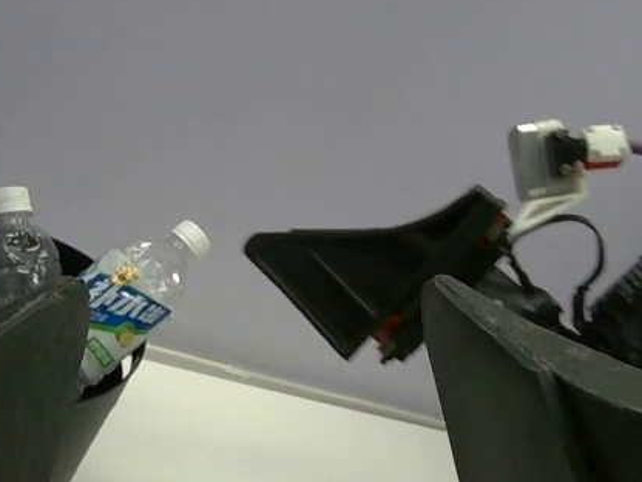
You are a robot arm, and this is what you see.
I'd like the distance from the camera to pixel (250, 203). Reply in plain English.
Roughly 775 millimetres.
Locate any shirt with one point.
I can't find the shirt in this picture.
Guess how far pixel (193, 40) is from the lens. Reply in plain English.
It's 650 millimetres away.
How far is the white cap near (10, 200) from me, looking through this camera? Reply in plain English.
It's roughly 444 millimetres from the lens.
